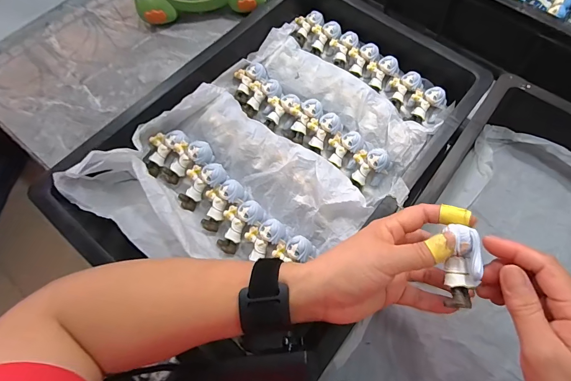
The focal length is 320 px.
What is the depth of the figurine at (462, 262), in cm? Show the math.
Endpoints: (462, 224), (463, 308)
True size ≈ 6.4 cm
Size in pixels = √((463 − 462)² + (308 − 224)²) = 84 px
Depth = focal length × true size / size in pixels = 320 × 6.4 / 84 = 24.4 cm
